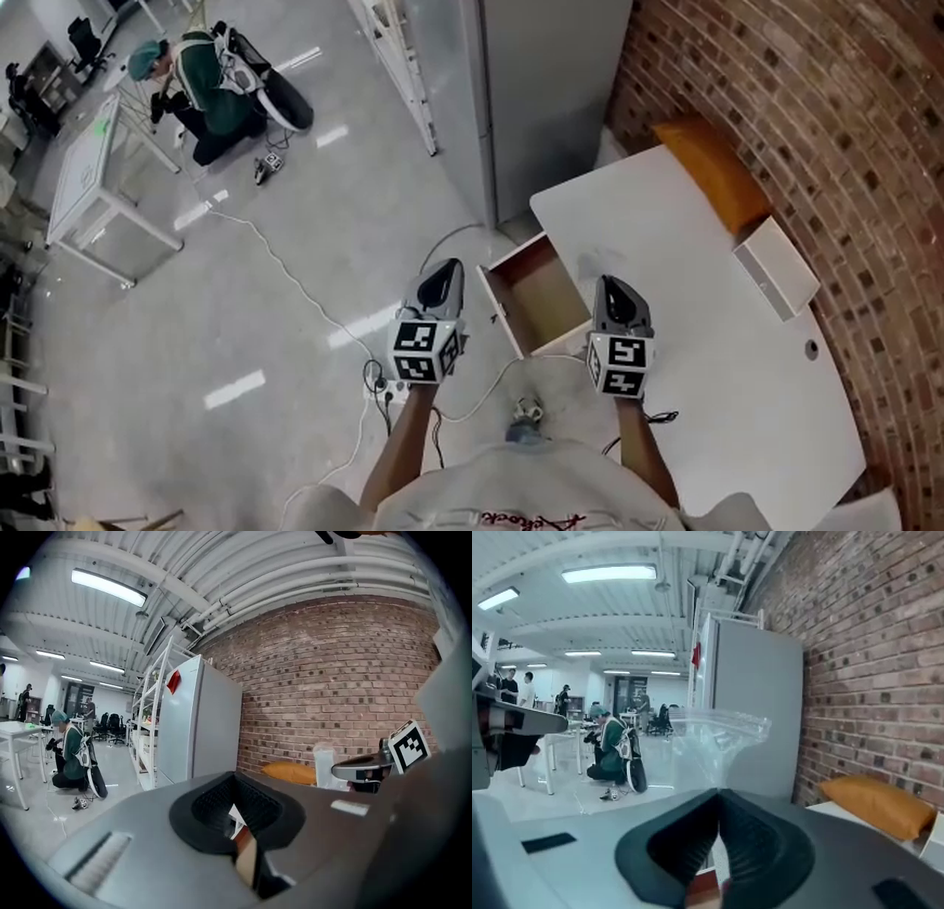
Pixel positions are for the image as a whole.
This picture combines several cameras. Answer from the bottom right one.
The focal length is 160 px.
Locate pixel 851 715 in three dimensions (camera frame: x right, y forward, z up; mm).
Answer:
(604, 540, 10)

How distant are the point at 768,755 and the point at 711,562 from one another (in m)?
2.322

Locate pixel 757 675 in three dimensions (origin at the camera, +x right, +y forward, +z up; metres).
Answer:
(0.234, 0.734, 0.212)

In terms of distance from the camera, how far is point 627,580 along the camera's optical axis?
1.850 m

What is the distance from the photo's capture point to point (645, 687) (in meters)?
4.179

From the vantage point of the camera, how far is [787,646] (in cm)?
75.3

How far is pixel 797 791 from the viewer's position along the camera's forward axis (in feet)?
2.859

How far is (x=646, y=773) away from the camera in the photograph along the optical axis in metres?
2.458

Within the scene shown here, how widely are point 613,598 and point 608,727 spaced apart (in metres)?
2.331

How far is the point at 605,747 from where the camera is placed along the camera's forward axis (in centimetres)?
182.2

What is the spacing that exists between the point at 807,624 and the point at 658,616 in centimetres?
308.6

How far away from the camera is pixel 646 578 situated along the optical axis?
1.420m

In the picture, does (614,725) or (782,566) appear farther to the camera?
(614,725)

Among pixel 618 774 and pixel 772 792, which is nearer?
pixel 772 792

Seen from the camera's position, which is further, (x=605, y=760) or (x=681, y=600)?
(x=681, y=600)

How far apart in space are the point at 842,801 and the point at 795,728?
0.450 metres

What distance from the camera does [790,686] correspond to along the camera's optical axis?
2.529ft
